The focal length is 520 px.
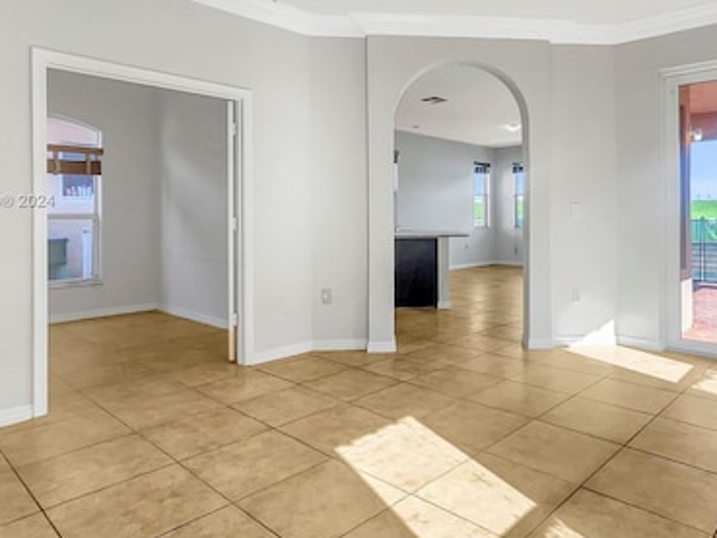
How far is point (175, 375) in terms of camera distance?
427 centimetres

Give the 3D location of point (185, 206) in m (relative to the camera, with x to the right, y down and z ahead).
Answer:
(-1.96, -0.78, 6.36)

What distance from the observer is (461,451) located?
8.91ft

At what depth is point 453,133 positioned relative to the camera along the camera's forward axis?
404 inches

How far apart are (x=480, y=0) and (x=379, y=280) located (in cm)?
247

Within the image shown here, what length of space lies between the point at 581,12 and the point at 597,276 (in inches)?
91.8

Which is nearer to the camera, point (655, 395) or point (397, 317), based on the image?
point (655, 395)

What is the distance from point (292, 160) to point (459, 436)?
2.66 metres

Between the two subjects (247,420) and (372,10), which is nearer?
(247,420)

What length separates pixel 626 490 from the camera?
2.25 metres

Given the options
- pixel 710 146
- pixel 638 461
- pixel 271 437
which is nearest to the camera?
pixel 638 461

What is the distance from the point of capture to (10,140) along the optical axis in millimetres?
3209

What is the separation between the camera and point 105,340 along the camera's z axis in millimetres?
5475

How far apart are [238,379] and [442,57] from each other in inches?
121

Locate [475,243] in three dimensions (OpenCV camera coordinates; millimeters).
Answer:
(2801, -639, 11937)

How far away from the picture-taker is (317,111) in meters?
4.49

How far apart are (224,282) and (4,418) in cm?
264

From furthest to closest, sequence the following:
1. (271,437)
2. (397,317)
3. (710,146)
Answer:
(397,317), (710,146), (271,437)

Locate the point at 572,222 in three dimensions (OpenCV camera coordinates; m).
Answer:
(1.97, -0.43, 4.50)

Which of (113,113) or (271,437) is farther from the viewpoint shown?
(113,113)

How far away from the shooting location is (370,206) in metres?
4.48

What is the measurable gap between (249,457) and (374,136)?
2672 mm

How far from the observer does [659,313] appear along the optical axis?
4.30 metres
